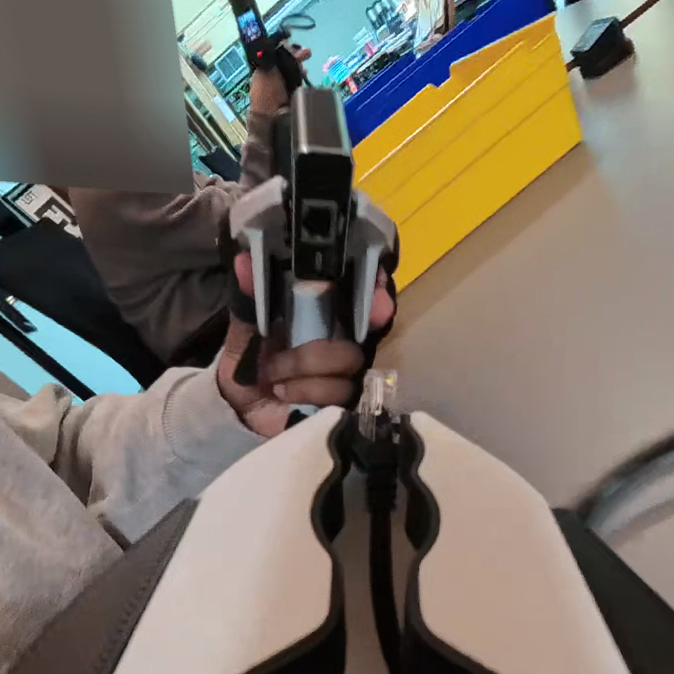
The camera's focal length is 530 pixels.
<question>How much distance separates the camera from the yellow bin at [471, 145]? No need to be exact.</question>
<answer>49cm</answer>
<question>How much distance separates the camera from the switch at [320, 159]? No need to be exact.</question>
<answer>20cm</answer>
<question>How much distance separates the camera from the surface at [612, 351]? No need to be exact.</question>
<answer>26cm</answer>
<question>How much distance separates the camera from the surface at [420, 173]? No need to be exact.</question>
<answer>49cm</answer>
<question>How much distance separates the camera from the surface at [472, 563]? No need to be exact.</question>
<answer>8cm</answer>
<question>How much distance separates the camera from the surface at [405, 168]? No need to be exact.</question>
<answer>48cm</answer>
<question>Estimate the distance from the camera to the surface at [327, 341]. No need to be exact.</question>
<answer>29cm</answer>
